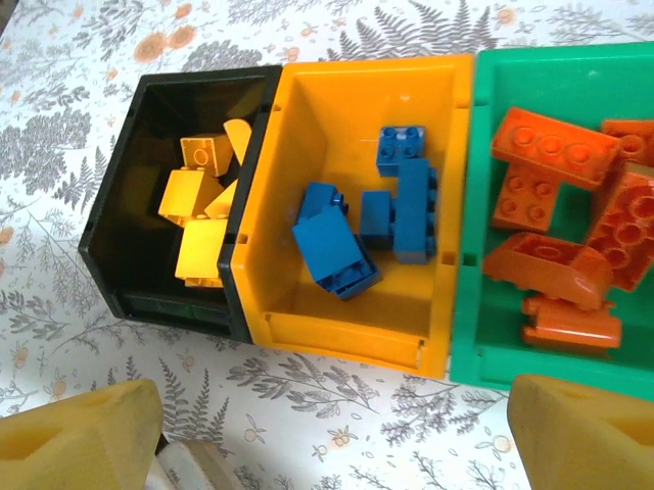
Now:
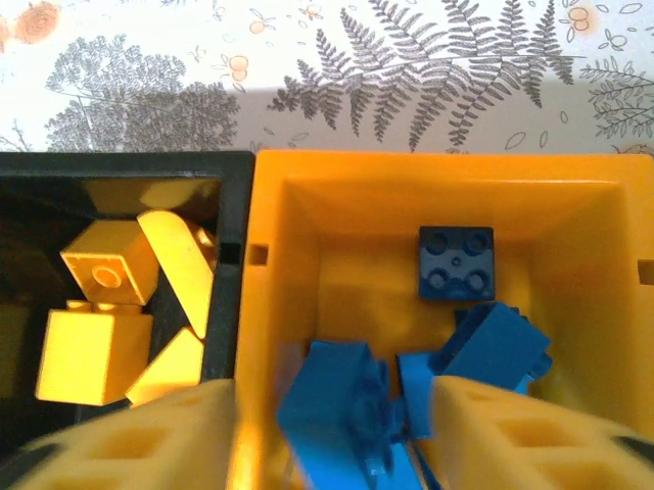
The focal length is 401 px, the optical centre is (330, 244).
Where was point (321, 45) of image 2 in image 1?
[342, 40]
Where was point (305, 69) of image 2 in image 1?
[331, 54]
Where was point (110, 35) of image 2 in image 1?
[221, 40]
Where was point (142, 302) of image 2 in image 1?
[217, 174]
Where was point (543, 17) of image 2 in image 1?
[481, 17]
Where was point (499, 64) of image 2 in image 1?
[450, 45]
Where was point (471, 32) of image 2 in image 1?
[435, 27]
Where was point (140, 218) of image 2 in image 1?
[225, 123]
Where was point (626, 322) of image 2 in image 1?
[449, 129]
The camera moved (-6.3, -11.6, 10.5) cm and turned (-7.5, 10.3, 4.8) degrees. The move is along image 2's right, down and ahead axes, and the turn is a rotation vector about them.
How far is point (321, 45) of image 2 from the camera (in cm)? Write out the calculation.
Match in image 1: (342, 40)
Lens distortion: small
With the camera's turn undone = (342, 40) rotated by (7.5, -10.3, -4.8) degrees = (246, -32)
Parallax in y = -32 − 45 = -77 px
Pixels from centre = -32 − 244 = -276 px
Depth = (focal length × move down − pixels from centre × move ahead) ÷ parallax = (401 × (-11.6) − (-276) × 10.5) ÷ (-77) = (-4651.6 − (-2898)) ÷ (-77) = -1753.6 ÷ (-77) = 22.8 cm
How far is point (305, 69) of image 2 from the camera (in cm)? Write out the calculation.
Match in image 1: (331, 54)
Lens distortion: small
With the camera's turn undone = (331, 54) rotated by (7.5, -10.3, -4.8) degrees = (235, -16)
Parallax in y = -16 − 69 = -85 px
Pixels from centre = -16 − 244 = -260 px
Depth = (focal length × move down − pixels from centre × move ahead) ÷ parallax = (401 × (-11.6) − (-260) × 10.5) ÷ (-85) = (-4651.6 − (-2730)) ÷ (-85) = -1921.6 ÷ (-85) = 22.6 cm
